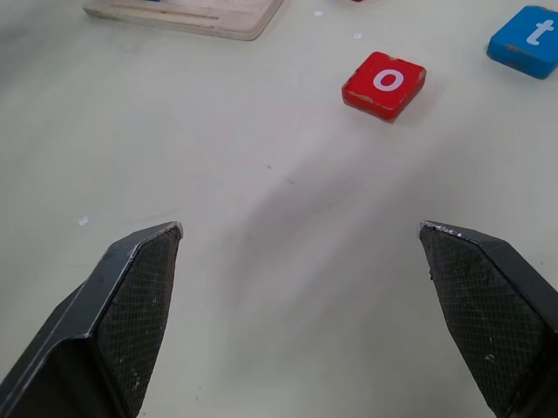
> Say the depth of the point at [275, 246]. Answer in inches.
6 inches.
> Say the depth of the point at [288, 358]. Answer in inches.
5 inches.
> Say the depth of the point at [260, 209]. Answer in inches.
6 inches.
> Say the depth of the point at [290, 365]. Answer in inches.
5 inches.
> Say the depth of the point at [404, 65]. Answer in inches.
6 inches.
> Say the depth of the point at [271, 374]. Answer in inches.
5 inches.
